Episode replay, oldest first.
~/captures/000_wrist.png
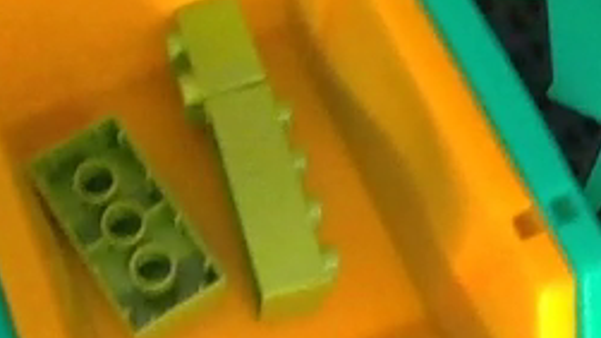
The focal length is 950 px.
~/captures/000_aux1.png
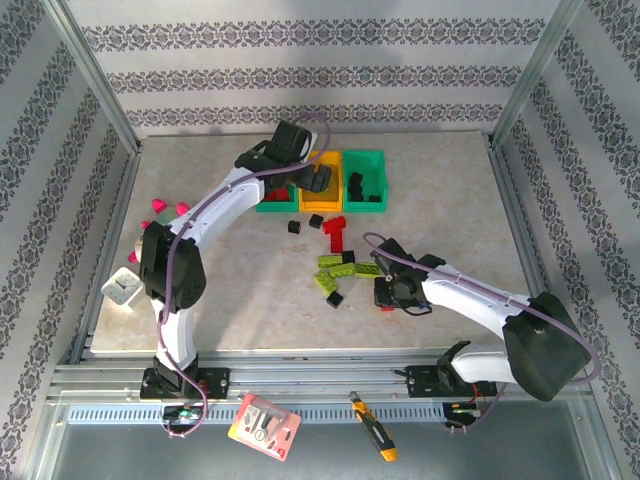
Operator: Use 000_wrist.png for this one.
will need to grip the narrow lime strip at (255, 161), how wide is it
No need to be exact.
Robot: 2 cm.
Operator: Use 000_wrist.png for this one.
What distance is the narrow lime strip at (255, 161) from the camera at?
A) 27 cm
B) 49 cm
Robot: A
